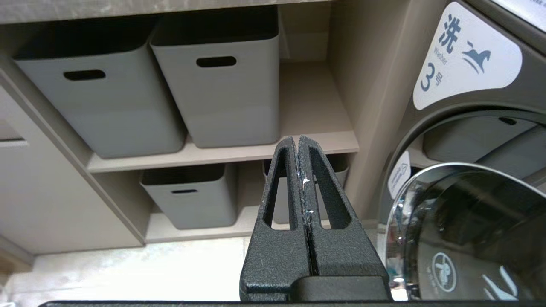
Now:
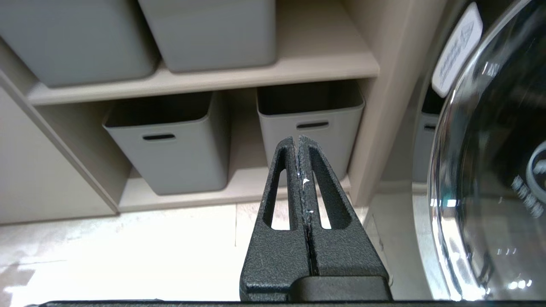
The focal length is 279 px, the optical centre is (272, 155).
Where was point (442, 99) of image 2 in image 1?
[393, 199]
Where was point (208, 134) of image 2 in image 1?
[223, 189]
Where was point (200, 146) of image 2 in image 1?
[216, 197]
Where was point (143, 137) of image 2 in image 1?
[172, 191]
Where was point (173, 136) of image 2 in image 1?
[195, 191]
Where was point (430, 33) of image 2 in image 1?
[392, 135]
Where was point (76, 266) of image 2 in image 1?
[112, 290]
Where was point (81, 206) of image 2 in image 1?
[115, 240]
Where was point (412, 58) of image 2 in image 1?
[380, 149]
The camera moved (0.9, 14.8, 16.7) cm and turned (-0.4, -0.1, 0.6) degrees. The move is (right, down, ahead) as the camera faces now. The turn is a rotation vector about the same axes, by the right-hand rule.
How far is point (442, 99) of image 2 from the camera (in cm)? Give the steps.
In image 1: (393, 199)
Lens distortion: small
Without the rotation = (393, 199) rotated by (0.4, 0.1, -0.6) degrees = (394, 196)
Parallax in y = 196 - 99 = 97 px
Pixels from centre = 196 - 155 = 41 px
Depth = (focal length * move down - pixels from centre * move ahead) / parallax = (279 * 14.8 - 41 * 16.7) / 97 = (4129.2 - 684.7) / 97 = 3444.5 / 97 = 35.5 cm
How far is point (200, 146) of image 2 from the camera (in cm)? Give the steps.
In image 1: (216, 197)
Lens distortion: small
Without the rotation = (216, 197) rotated by (0.4, 0.1, -0.6) degrees = (217, 196)
Parallax in y = 196 - 146 = 50 px
Pixels from centre = 196 - 155 = 41 px
Depth = (focal length * move down - pixels from centre * move ahead) / parallax = (279 * 14.8 - 41 * 16.7) / 50 = (4129.2 - 684.7) / 50 = 3444.5 / 50 = 68.9 cm
